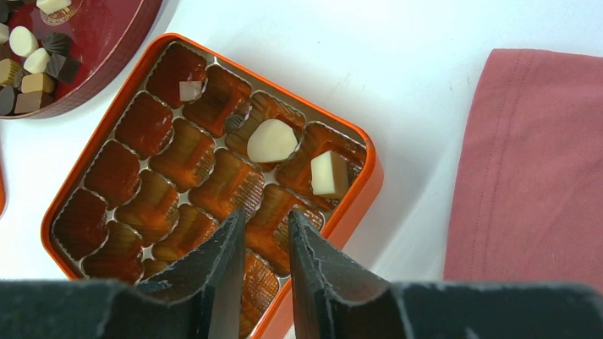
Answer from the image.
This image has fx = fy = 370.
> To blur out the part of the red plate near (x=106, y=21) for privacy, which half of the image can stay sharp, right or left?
right
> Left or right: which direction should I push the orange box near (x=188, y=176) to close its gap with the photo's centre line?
right
